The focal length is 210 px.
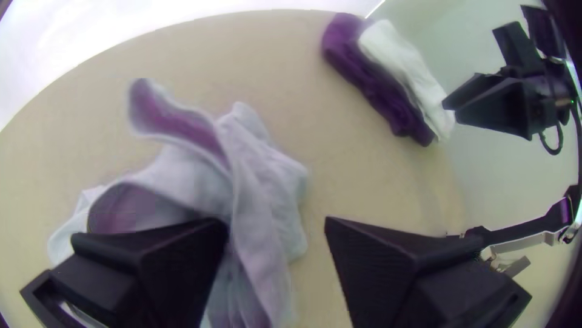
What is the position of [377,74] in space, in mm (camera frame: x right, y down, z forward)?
(187, -173, 327)

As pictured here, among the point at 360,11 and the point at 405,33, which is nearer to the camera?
the point at 360,11

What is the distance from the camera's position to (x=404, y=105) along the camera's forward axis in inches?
13.39

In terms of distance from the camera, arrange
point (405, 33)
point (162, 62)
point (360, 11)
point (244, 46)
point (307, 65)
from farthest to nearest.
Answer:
point (405, 33) > point (360, 11) > point (307, 65) > point (244, 46) > point (162, 62)

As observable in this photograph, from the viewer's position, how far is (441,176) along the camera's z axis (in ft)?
1.44

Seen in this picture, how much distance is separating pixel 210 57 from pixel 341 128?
0.766 feet

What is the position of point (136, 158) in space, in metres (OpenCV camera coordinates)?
(-0.162, -0.011, 0.203)

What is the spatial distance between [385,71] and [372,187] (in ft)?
0.69

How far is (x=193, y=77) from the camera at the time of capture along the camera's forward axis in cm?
25.2

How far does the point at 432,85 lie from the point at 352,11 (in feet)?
1.80

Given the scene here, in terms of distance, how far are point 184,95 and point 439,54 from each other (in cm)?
191.0

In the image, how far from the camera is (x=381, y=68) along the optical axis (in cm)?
31.4

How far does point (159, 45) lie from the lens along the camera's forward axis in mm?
242

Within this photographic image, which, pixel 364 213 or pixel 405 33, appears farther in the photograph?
pixel 405 33

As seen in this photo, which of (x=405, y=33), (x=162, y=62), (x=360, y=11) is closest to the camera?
(x=162, y=62)

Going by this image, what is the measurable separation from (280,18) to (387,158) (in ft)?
1.14

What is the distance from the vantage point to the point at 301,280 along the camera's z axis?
0.24 meters

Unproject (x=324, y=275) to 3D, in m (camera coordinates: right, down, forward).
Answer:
(0.065, 0.146, 0.254)

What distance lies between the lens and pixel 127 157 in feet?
0.65

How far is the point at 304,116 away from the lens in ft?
0.99

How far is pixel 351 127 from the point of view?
1.098 feet

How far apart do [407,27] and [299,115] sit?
4.859 ft
